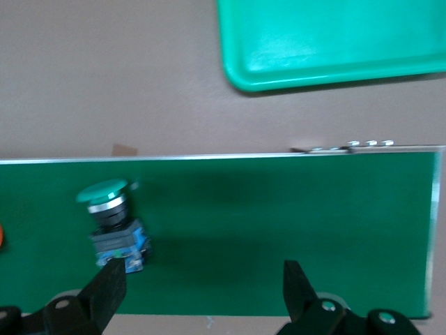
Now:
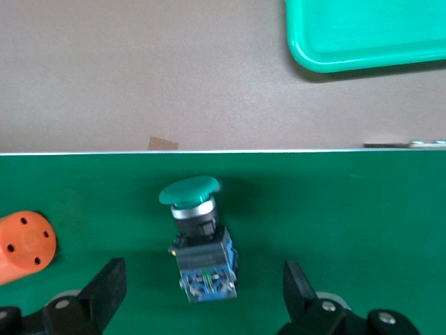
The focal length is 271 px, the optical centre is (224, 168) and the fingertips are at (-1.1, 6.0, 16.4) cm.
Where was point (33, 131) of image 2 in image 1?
[8, 140]
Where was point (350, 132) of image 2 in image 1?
[279, 138]
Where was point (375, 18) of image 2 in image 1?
[296, 45]
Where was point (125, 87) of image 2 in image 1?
[91, 101]
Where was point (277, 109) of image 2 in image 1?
[219, 120]
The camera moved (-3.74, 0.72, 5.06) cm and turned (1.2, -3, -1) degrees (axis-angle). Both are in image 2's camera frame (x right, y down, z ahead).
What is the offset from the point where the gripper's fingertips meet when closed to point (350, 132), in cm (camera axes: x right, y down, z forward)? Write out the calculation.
Same point in image 1: (279, 138)
Lens distortion: small
Without the rotation = (279, 138) rotated by (-1.2, 3, 1) degrees = (294, 145)
Parallax in x = 294 - 350 = -56 px
Pixels from centre = 294 - 224 = 70 px
Depth = (focal length · move right - pixels from centre · move ahead) / parallax = (271 · (-3.74) - 70 · 5.06) / (-56) = (-1013.54 - 354.2) / (-56) = -1367.74 / (-56) = 24.4 cm
Right of the camera = (x - centre x) · depth / focal length = (350 - 224) · 24.4 / 271 = 11.3 cm
Down from the camera = (y - centre y) · depth / focal length = (132 - 168) · 24.4 / 271 = -3.2 cm
Offset = (right, down, depth) - fingertips = (11.3, -3.2, 24.4) - (-1.1, 6.0, 16.4) = (12.4, -9.2, 8.0) cm
If I closed now, would that point be between the fingertips? no
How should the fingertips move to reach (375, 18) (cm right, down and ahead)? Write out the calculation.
Same point in image 1: (296, 45)
Lens distortion: small
Without the rotation = (296, 45) rotated by (-1.2, 3, 1) degrees = (313, 51)
Parallax in x = 313 - 375 = -62 px
Pixels from centre = 313 - 224 = 89 px
Depth = (focal length · move right - pixels from centre · move ahead) / parallax = (271 · (-3.74) - 89 · 5.06) / (-62) = (-1013.54 - 450.34) / (-62) = -1463.88 / (-62) = 23.6 cm
Right of the camera ≈ 13.3 cm
Down from the camera ≈ -13.3 cm
Offset = (right, down, depth) - fingertips = (13.3, -13.3, 23.6) - (-1.1, 6.0, 16.4) = (14.4, -19.3, 7.2) cm
If I closed now, would that point be between the fingertips? no
